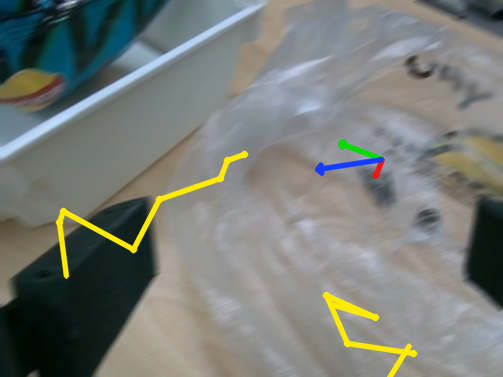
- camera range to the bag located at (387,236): 21.2 cm
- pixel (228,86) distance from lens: 25.6 cm
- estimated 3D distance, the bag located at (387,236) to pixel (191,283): 12.4 cm
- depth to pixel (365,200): 22.7 cm
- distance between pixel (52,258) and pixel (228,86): 21.0 cm
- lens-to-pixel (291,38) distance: 18.2 cm
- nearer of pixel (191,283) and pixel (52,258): Pixel (52,258)
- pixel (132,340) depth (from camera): 17.3 cm
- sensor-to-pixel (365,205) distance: 22.5 cm
